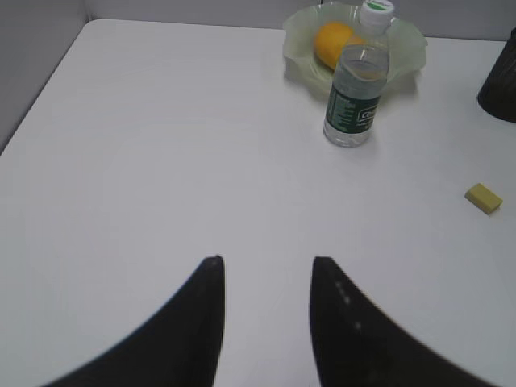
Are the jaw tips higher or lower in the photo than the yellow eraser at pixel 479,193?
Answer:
lower
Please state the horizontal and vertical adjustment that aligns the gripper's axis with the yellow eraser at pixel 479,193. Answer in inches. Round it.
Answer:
right 10; down 4
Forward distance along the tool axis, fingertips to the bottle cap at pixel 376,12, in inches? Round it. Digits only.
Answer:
12
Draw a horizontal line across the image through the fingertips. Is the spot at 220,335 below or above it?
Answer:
below
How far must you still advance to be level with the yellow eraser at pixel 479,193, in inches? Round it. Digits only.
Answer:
12
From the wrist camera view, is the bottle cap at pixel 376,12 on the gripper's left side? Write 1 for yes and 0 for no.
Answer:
0
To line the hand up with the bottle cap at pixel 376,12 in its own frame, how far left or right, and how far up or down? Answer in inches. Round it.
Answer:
right 4; up 3
